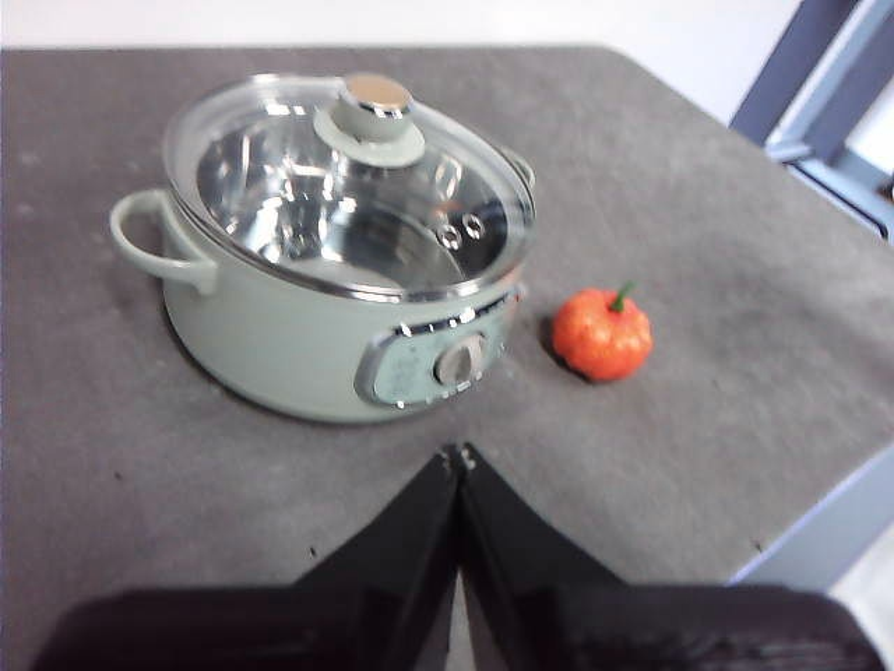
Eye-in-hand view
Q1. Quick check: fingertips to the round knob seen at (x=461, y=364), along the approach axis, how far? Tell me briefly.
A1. 24.4 cm from the fingertips.

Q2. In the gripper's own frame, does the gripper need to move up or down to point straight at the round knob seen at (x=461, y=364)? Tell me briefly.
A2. It's down in the gripper's frame.

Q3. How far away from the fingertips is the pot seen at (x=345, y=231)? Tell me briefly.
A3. Approximately 42.5 cm.

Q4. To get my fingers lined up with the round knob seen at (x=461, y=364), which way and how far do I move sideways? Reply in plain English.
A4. For the round knob seen at (x=461, y=364): 0.3 cm to the right.

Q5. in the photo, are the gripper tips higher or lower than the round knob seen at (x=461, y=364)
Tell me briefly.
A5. The gripper tips are lower in the photo.

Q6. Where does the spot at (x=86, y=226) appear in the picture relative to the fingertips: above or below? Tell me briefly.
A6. The spot at (x=86, y=226) appears above the fingertips in the picture.

